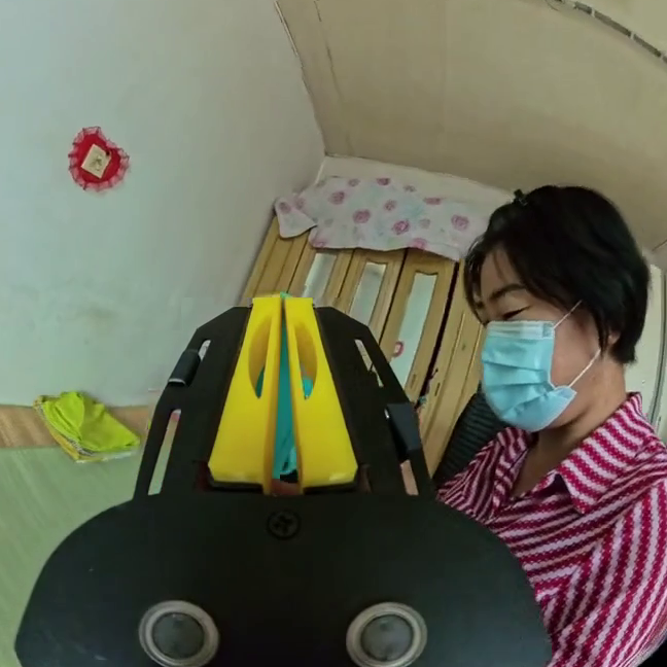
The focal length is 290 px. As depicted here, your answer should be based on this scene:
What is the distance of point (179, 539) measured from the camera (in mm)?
43

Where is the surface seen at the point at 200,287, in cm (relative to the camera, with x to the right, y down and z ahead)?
(-77.1, -26.1, 154.7)

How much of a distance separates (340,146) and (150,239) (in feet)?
7.10

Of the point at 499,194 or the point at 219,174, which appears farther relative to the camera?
the point at 499,194

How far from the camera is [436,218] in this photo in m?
1.67

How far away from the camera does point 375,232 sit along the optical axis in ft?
5.80

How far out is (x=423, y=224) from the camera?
5.488ft

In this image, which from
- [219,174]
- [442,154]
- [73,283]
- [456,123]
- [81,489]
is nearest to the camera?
[81,489]

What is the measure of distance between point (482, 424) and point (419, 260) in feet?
3.71

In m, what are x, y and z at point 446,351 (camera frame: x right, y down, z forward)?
(0.656, 0.110, 1.640)

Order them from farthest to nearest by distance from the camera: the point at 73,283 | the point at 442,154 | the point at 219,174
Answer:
the point at 442,154, the point at 219,174, the point at 73,283

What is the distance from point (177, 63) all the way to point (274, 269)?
1403 mm

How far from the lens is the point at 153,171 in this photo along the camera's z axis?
3.160 ft

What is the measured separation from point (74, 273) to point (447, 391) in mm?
1906

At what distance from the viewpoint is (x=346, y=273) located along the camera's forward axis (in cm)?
187.6

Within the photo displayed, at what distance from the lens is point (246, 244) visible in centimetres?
185.9

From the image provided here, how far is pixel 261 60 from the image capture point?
4.063 feet

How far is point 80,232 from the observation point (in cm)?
75.2

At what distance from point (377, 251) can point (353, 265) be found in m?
0.18

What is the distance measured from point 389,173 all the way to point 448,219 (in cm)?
117.1

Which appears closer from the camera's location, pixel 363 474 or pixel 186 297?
pixel 363 474

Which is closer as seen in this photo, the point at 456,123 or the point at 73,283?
the point at 73,283

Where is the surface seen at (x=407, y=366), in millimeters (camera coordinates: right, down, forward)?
(430, 196, 1678)
